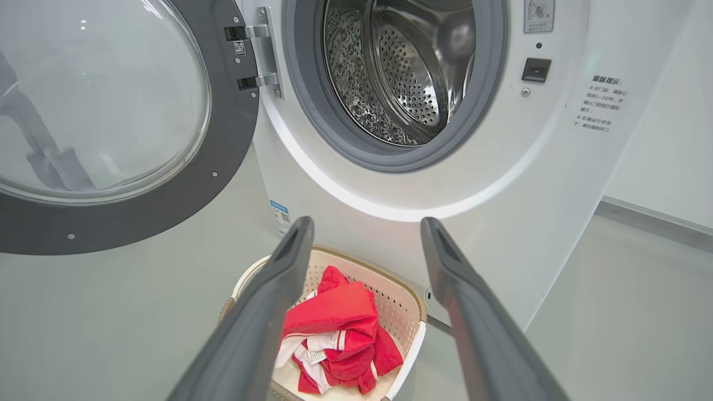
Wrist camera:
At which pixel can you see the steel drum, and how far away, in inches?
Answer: (401, 73), 28.2 inches
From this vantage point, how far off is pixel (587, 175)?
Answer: About 10.2 inches
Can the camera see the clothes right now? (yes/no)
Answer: Yes
